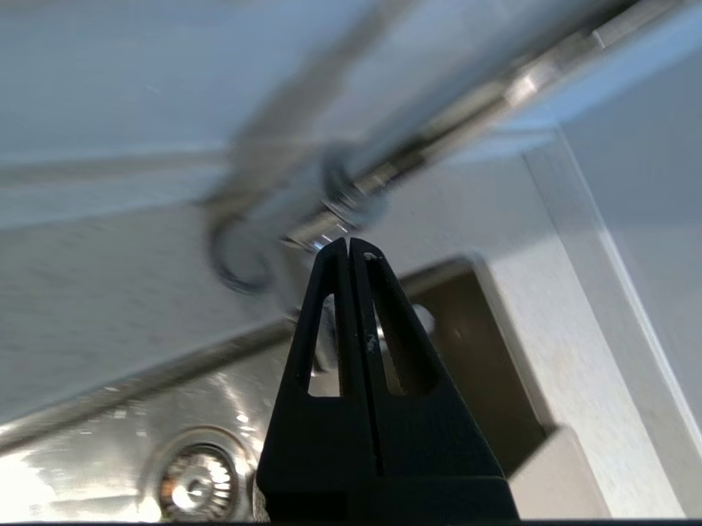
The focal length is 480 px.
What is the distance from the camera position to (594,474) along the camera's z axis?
0.464 meters

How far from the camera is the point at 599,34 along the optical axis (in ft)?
0.420

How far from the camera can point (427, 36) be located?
0.235m

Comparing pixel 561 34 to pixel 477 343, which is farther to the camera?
pixel 477 343

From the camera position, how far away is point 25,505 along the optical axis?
19.2 cm

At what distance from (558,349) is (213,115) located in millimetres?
416

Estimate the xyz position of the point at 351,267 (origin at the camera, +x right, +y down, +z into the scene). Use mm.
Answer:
(0, 1, 116)

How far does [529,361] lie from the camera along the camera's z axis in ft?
1.500

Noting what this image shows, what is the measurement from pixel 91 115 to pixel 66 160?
0.034 m

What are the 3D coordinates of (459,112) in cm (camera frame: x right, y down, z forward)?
(3.5, -4.9, 15.9)

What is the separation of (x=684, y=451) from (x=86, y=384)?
23.34 inches

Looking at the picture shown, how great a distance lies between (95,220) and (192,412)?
11.8cm

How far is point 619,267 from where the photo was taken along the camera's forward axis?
0.542 meters

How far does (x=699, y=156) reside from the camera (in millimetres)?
477

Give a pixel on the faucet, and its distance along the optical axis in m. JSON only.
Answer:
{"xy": [318, 212], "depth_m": 0.218}

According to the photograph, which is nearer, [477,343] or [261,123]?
[261,123]

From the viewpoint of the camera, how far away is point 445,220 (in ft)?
1.473

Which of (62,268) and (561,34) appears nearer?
(561,34)
